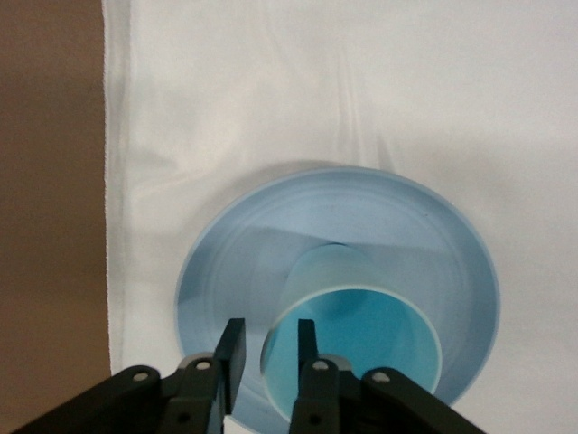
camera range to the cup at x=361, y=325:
8.6 inches
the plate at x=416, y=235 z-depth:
8.3 inches
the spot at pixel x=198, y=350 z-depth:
9.0 inches
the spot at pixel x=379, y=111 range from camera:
7.7 inches
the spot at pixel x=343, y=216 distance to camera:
8.2 inches
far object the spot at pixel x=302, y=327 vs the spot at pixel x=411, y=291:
the spot at pixel x=411, y=291
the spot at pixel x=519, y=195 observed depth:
8.3 inches
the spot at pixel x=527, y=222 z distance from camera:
8.5 inches
